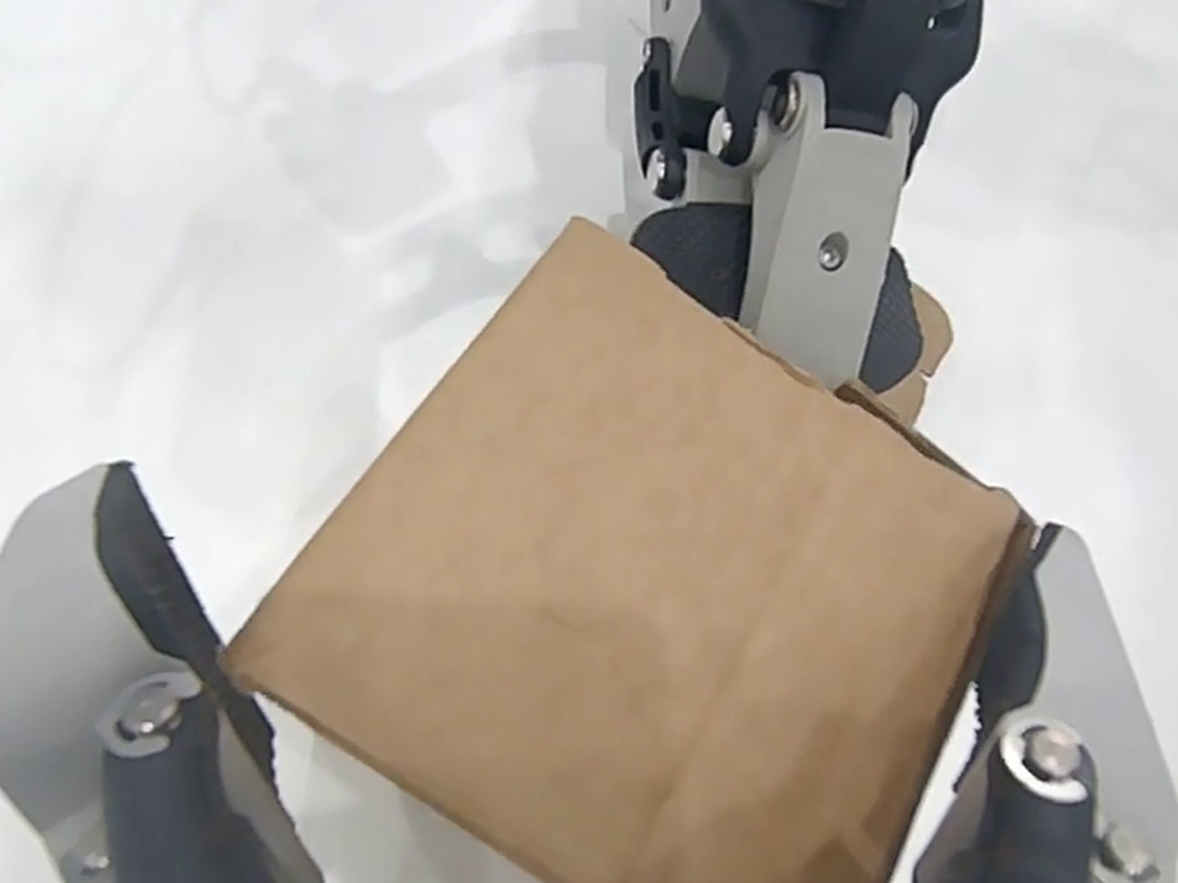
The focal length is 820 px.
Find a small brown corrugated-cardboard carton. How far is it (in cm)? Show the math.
Pixel: (650, 605)
Edge pixels: (396, 437), (920, 782)
Span in the image = sqrt((920 - 396)^2 + (782 - 437)^2) = 627 px
True span ≈ 8.2 cm
Distance = focal length * true span / span in the image = 820 * 8.2 / 627 = 10.7 cm
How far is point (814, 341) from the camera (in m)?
0.140
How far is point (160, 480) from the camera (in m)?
0.174
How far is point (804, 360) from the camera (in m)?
0.142
